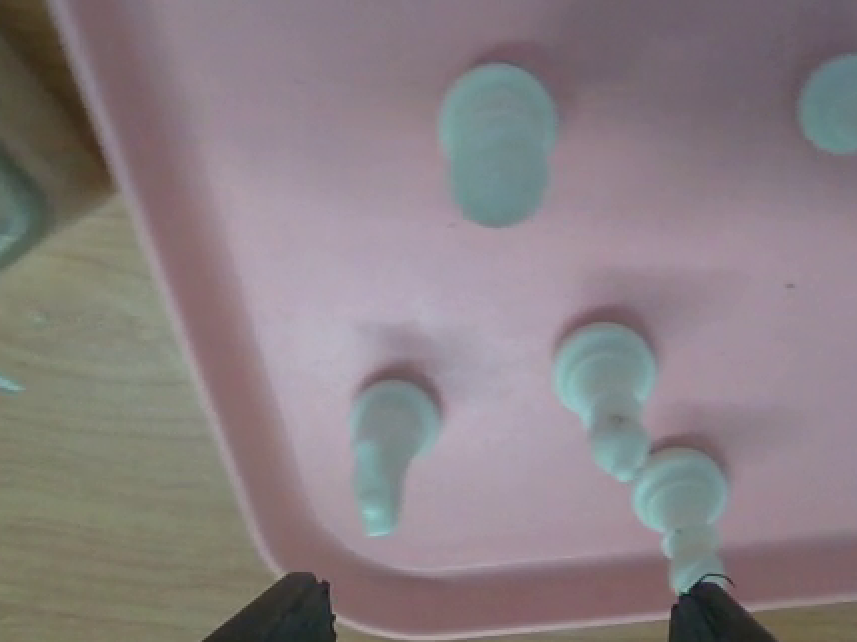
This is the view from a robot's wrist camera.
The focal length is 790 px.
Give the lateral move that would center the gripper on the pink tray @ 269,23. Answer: 4 centimeters to the left
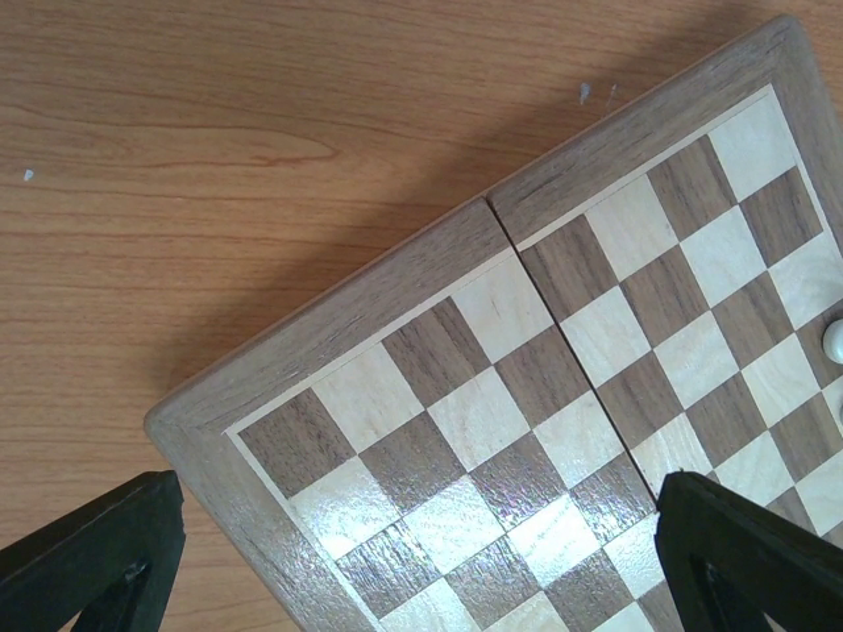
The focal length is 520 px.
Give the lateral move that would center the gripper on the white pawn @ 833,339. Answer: 17 centimeters to the right
